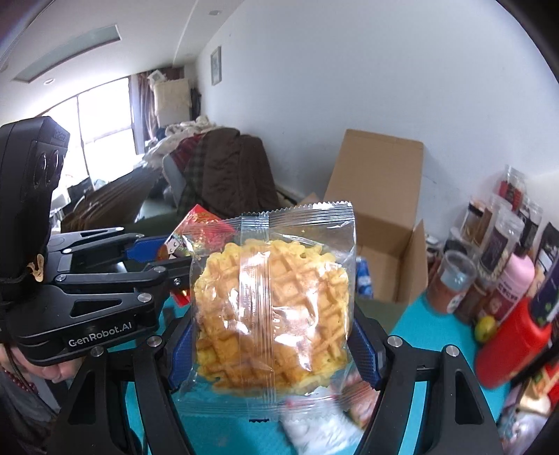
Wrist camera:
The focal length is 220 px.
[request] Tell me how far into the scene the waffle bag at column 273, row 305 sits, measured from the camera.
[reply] 8.9 centimetres or so.
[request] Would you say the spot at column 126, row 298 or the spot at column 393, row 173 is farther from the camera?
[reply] The spot at column 393, row 173 lies farther out.
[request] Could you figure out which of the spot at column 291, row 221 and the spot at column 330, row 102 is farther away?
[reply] The spot at column 330, row 102 is further away.
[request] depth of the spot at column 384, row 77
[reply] That's 43.1 centimetres.
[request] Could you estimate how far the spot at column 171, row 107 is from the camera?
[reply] 218.9 centimetres.
